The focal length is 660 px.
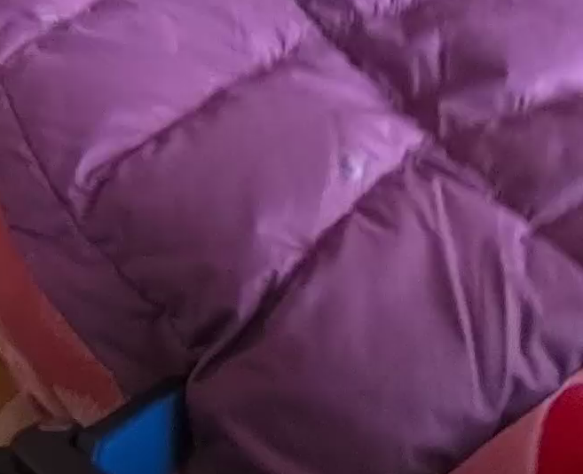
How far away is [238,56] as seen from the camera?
0.625 feet

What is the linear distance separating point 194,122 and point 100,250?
41 mm

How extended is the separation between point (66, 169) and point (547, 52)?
0.139 m

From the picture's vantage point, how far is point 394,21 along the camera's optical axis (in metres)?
0.196

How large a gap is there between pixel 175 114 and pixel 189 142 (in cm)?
1.3

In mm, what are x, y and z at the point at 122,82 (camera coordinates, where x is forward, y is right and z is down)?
(178, -48, -42)

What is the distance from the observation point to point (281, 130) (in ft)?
0.555

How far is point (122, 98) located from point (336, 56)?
2.52 inches

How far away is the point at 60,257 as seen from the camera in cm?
16.9

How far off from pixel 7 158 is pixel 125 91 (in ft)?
0.126

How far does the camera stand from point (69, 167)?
168mm

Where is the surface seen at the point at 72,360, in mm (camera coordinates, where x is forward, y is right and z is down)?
(214, -75, 41)

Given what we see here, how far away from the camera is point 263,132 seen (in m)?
0.169

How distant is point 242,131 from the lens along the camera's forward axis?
16.9 cm

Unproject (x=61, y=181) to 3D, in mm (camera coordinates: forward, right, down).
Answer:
(168, -61, -14)

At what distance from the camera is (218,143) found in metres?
0.167

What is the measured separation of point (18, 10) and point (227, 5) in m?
0.067

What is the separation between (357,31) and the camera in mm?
197
